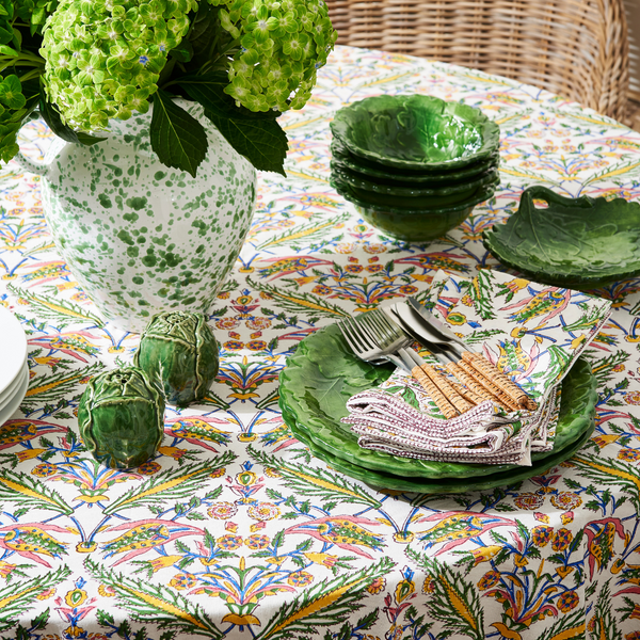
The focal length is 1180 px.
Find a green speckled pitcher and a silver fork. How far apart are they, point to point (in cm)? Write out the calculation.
Green speckled pitcher: at (146, 220), depth ≈ 104.2 cm
Silver fork: at (400, 352), depth ≈ 106.7 cm
Offset in the image plane ≈ 25.4 cm
Depth offset = 106.7 − 104.2 = 2.5 cm
Straight-line distance = √(offset in the image plane² + depth offset²) = √(25.4² + 2.5²) = 25.5 cm
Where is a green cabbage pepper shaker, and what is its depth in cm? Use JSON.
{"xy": [122, 417], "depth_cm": 95.2}
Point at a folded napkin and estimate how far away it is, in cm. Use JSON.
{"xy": [509, 345], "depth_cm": 106.5}
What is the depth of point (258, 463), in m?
1.000
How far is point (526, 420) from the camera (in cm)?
93.2
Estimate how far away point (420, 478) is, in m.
0.941
